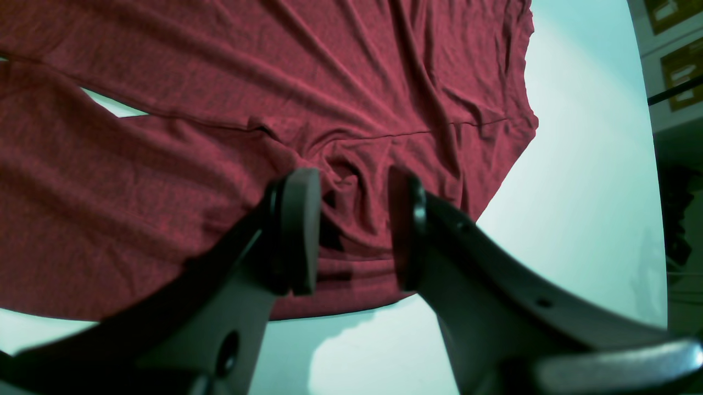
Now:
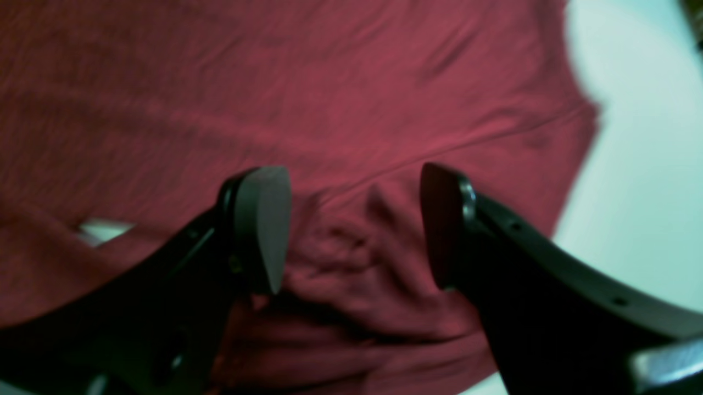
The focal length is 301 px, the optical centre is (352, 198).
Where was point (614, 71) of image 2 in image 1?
[558, 97]
